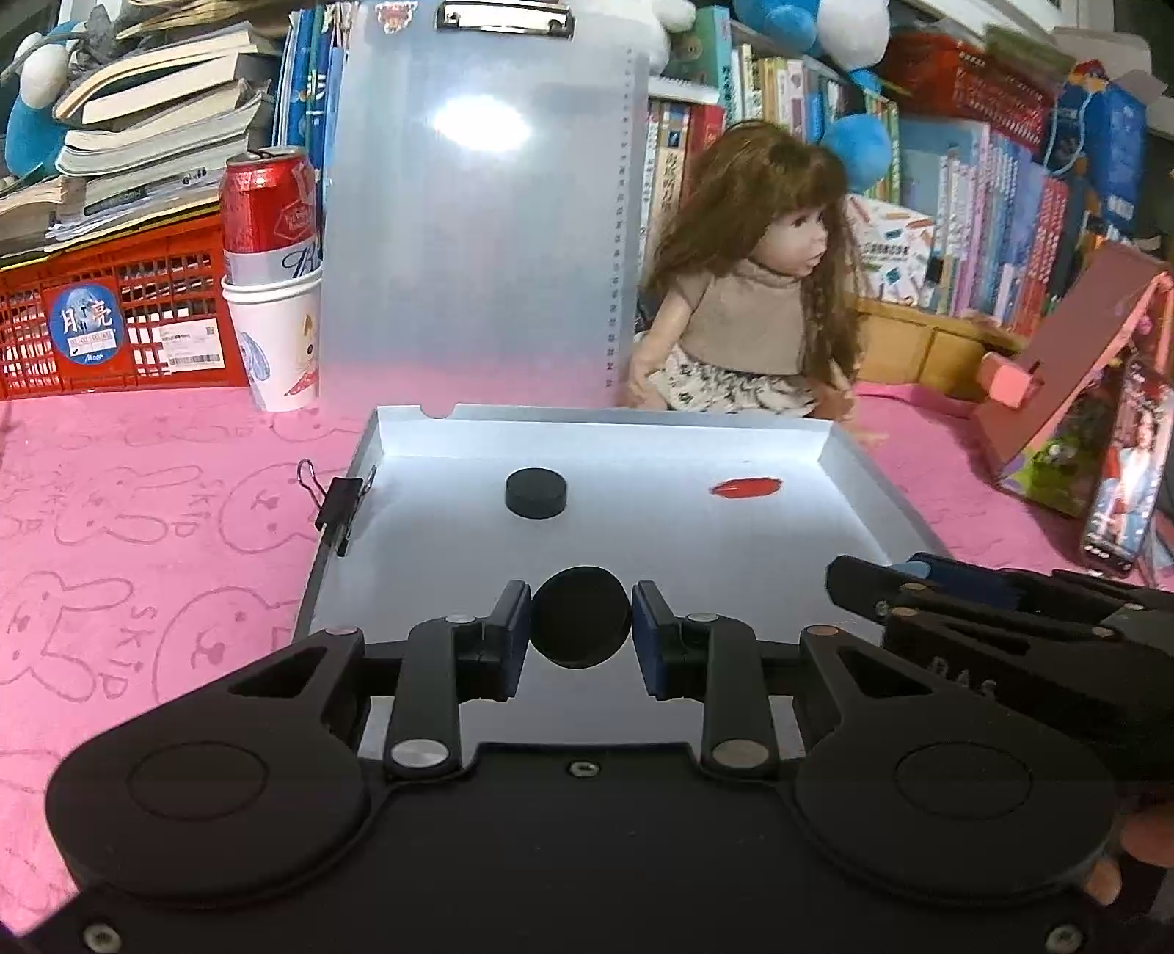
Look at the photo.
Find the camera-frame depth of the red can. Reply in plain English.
It's 256 millimetres away.
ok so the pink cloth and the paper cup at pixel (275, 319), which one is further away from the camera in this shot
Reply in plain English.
The paper cup, by depth.
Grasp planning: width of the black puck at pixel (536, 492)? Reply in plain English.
The black puck at pixel (536, 492): about 31 millimetres.
